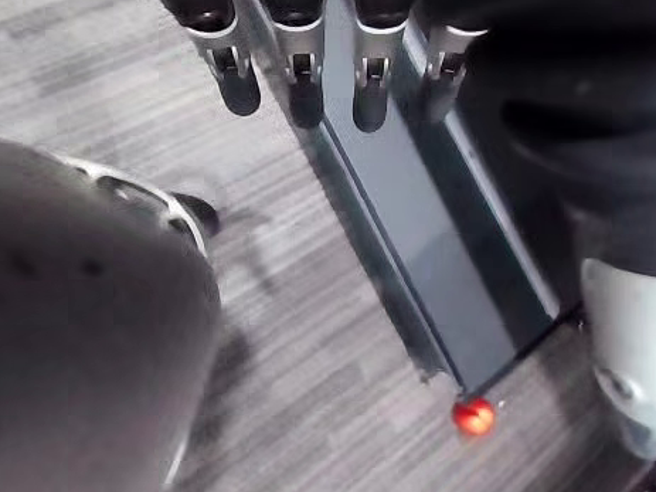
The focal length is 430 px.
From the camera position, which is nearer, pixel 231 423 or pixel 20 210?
pixel 20 210

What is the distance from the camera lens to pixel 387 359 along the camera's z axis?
656mm

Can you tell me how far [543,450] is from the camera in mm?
735

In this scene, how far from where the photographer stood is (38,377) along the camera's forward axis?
0.105 meters

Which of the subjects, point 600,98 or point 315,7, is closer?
point 600,98

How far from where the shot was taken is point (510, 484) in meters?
0.713

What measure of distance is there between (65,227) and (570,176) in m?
0.138

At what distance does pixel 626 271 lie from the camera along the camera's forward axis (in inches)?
3.42

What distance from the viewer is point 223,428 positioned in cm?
59.1

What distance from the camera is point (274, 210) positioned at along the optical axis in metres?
0.609

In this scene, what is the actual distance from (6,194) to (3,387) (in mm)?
55

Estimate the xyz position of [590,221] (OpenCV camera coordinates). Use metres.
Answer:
(0.052, -0.005, 0.082)

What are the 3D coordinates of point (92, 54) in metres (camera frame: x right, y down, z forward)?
(-0.286, -0.235, 0.534)

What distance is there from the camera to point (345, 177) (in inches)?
20.06

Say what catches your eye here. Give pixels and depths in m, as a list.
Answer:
- floor (30,54): 0.515 m

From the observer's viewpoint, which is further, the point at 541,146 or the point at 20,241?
the point at 20,241

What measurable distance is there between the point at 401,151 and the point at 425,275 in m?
0.156

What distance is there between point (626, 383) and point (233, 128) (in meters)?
0.557
